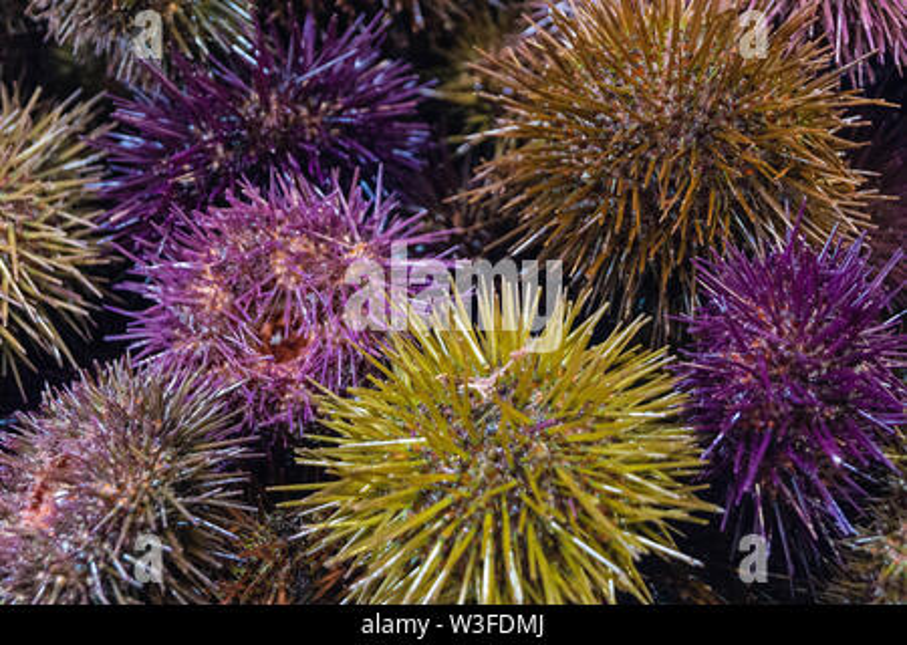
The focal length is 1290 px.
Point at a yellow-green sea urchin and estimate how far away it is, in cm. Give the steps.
Location: (504, 462)
Opposite edges: (291, 486), (690, 438)
Size in pixels = √((690 - 291)² + (486 - 438)²) = 402 px
True size ≈ 7.5 cm
Depth = focal length · true size / size in pixels = 1290 · 7.5 / 402 = 24.1 cm
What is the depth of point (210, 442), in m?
0.261
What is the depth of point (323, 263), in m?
0.269
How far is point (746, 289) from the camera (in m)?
0.246
